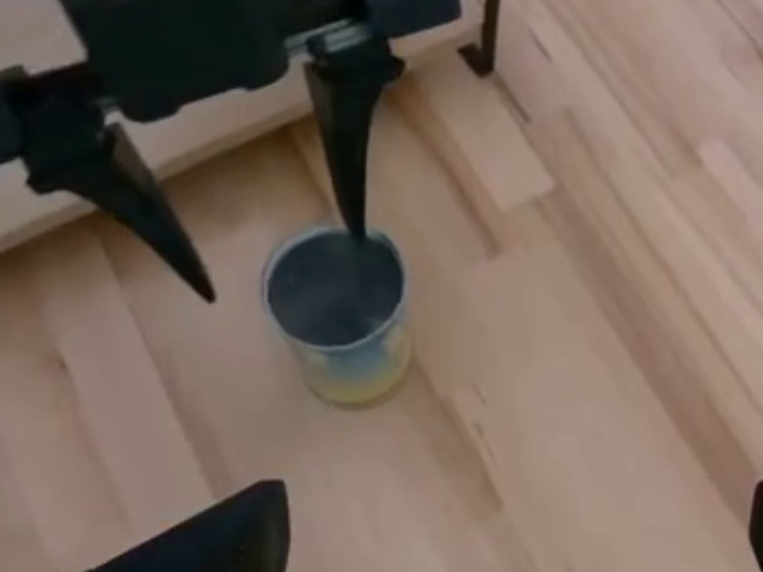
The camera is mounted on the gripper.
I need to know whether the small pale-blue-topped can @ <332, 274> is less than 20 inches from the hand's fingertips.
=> Yes.
